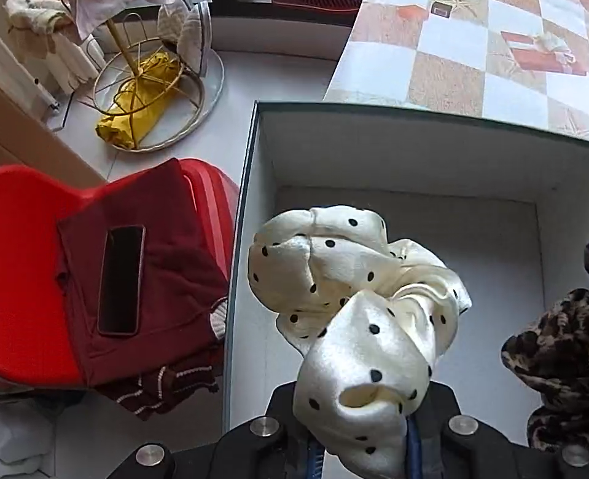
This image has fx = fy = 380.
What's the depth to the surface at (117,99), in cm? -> around 87.3 cm
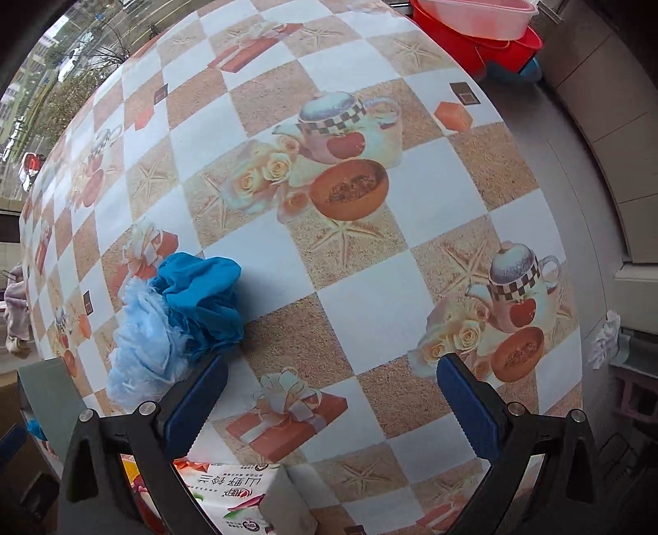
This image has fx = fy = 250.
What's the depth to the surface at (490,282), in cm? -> around 16.5 cm
